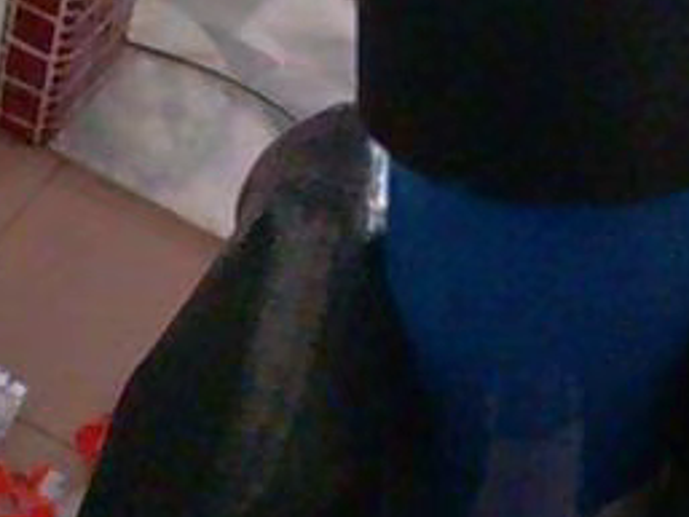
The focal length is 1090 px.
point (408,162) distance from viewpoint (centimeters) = 6
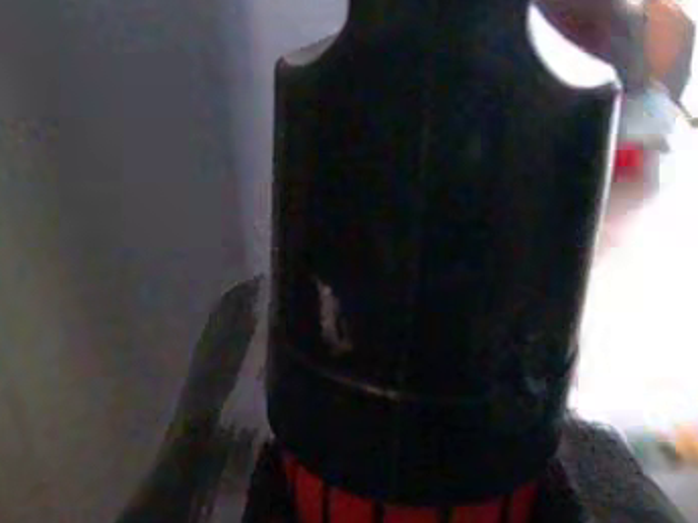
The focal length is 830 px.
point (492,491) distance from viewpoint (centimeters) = 6
